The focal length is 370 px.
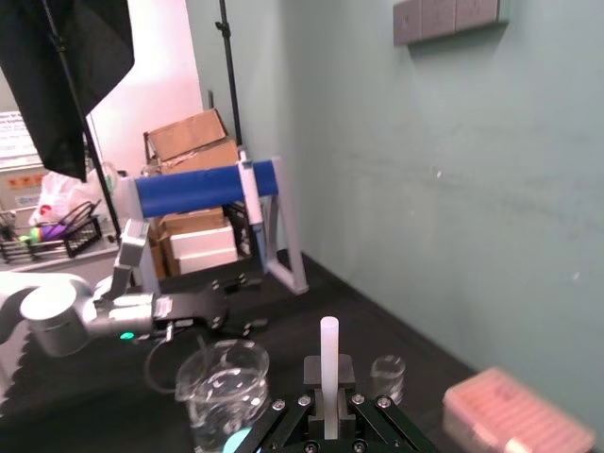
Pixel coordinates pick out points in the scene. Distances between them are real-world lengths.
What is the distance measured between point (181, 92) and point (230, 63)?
5.186 ft

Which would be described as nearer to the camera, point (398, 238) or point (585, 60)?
point (585, 60)

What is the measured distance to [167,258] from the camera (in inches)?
87.50

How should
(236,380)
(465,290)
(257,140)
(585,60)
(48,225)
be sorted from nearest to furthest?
(236,380) < (585,60) < (465,290) < (48,225) < (257,140)

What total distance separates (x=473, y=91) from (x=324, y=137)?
0.611 metres

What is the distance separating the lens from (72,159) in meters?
1.182

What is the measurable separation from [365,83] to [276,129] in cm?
66.2

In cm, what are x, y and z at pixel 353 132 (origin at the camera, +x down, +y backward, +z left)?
(-30.3, -112.7, -14.4)

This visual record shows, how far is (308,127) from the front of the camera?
1365 millimetres

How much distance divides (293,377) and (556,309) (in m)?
0.513

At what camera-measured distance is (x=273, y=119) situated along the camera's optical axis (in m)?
1.627

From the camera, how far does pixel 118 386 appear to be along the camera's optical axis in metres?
0.545

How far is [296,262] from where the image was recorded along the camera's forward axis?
764mm

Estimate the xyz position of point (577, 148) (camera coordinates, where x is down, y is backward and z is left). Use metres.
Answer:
(-0.136, -0.597, -0.440)

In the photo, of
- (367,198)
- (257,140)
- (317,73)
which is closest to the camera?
(367,198)

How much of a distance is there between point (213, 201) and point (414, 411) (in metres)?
0.474

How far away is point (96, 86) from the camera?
3.747ft

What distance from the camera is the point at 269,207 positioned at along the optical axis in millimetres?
811

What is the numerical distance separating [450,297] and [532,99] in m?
0.487

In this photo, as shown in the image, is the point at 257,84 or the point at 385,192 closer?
the point at 385,192

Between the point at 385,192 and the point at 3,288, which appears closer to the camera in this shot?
the point at 3,288

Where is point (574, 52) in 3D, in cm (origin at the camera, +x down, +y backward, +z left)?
(-28.0, -57.2, -41.7)

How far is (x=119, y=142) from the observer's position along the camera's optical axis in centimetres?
243.5
